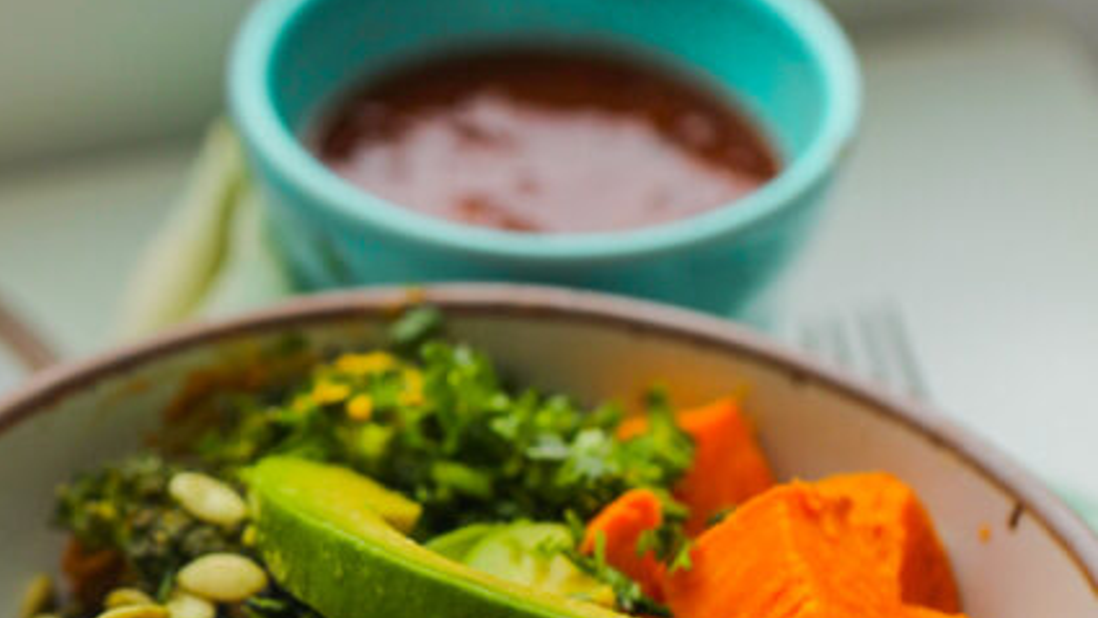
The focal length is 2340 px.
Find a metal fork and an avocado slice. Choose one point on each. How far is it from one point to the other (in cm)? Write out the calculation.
Metal fork: pixel (869, 347), depth ≈ 48.5 cm
Avocado slice: pixel (435, 593), depth ≈ 32.7 cm
Offset across the image ≈ 9.8 cm
Depth offset = 48.5 − 32.7 = 15.8 cm
Distance = √(offset across the image² + depth offset²) = √(9.8² + 15.8²) = 18.6 cm
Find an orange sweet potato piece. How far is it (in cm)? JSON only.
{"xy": [791, 611], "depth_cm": 33.9}
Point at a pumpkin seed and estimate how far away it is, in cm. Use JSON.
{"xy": [223, 577], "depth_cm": 35.6}
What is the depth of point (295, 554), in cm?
34.5
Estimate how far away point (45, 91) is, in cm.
54.3
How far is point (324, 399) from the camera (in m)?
0.375
